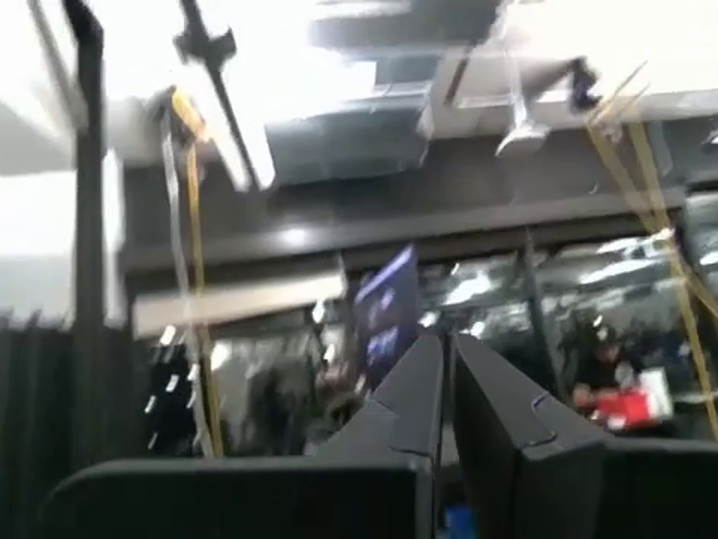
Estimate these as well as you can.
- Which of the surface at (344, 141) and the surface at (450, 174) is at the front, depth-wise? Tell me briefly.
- The surface at (344, 141) is in front.
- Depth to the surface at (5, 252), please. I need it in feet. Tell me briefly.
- Close to 8.0 ft.
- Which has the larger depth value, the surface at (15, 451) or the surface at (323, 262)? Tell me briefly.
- The surface at (323, 262) is the more distant one.
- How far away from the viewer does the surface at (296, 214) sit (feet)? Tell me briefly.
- The camera is 11.0 ft from the surface at (296, 214).
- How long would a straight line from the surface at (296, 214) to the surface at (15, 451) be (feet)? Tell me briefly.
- Roughly 7.4 ft in a straight line.
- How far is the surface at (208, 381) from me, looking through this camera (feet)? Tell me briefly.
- I'd say 10.9 ft.
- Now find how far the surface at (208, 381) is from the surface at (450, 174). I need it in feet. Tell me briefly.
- Straight line: 7.1 ft.
